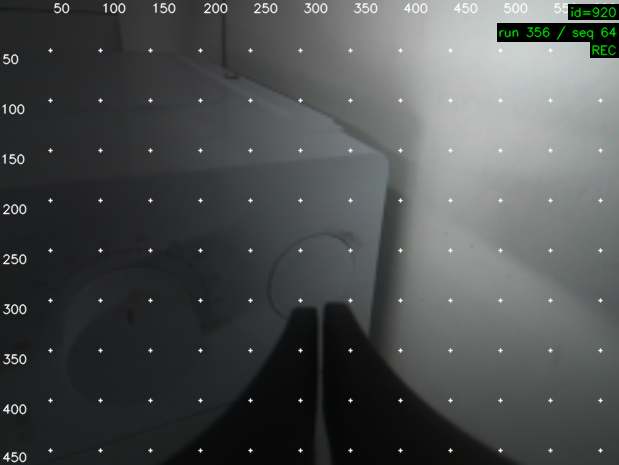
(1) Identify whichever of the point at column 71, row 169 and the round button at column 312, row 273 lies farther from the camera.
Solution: The round button at column 312, row 273.
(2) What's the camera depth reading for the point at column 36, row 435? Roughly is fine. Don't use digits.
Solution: Fifteen centimetres.
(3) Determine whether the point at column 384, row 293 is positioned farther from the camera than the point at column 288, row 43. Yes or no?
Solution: No.
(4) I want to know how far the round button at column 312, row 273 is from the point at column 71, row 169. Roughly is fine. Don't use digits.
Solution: Eight centimetres.
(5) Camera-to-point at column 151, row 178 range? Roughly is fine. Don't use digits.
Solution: Thirteen centimetres.
